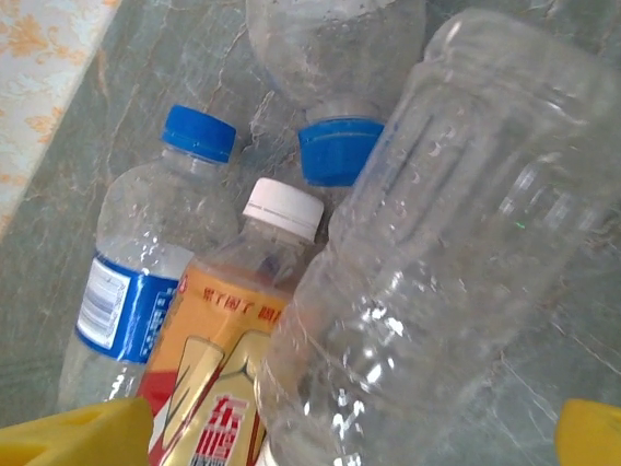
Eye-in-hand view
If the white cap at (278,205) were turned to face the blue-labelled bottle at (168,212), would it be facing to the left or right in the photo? left
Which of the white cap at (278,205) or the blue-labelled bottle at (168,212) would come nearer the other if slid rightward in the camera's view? the blue-labelled bottle
